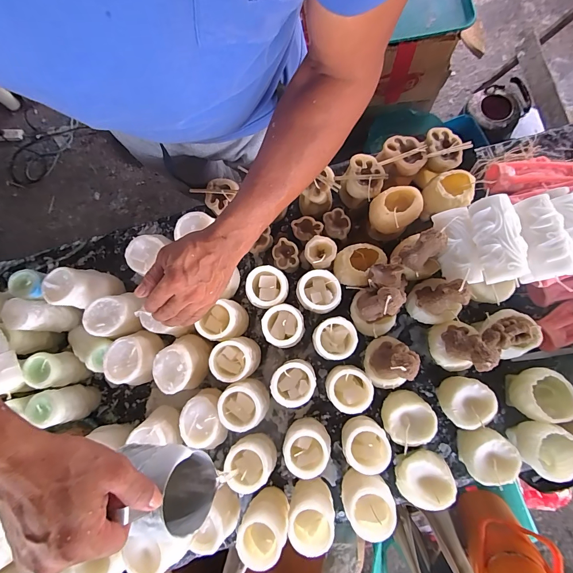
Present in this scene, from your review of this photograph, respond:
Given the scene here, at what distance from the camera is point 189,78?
0.866 feet

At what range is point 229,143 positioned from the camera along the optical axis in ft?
1.76

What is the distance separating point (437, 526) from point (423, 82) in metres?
1.12

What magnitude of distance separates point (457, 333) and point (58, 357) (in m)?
0.60

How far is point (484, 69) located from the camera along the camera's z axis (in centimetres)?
129.3

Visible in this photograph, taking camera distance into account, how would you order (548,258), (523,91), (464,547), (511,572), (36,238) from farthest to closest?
(36,238), (523,91), (464,547), (511,572), (548,258)

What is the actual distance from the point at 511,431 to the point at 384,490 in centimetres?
23.7

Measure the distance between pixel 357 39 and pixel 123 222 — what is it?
1.31m

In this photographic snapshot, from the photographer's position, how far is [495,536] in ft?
2.01

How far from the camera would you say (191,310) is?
407 millimetres

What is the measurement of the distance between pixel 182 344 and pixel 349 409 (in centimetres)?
25.7

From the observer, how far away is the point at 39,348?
0.54 m

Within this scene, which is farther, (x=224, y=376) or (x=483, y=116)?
(x=483, y=116)

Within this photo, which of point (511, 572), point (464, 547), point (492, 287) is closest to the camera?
point (492, 287)

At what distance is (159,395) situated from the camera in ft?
1.84

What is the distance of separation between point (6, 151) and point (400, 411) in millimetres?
1849

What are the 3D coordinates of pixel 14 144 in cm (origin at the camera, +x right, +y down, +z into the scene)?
(-119.5, -62.2, 139.6)

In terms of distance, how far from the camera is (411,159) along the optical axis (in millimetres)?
513

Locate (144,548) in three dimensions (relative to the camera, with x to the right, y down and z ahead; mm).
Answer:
(-186, 343, 416)

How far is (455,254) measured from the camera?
0.45 metres

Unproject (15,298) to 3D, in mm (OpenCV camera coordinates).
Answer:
(-412, 19, 483)

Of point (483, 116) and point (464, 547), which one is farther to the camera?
point (483, 116)

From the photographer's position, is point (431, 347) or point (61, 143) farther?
point (61, 143)
